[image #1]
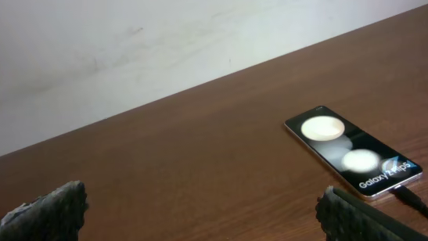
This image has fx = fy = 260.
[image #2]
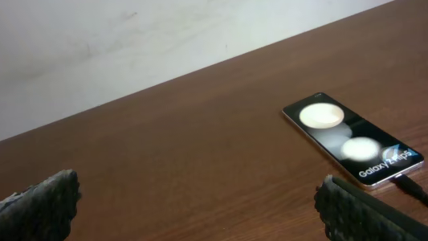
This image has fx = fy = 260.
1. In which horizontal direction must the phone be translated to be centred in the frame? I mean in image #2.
Left
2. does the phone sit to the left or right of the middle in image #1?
Right
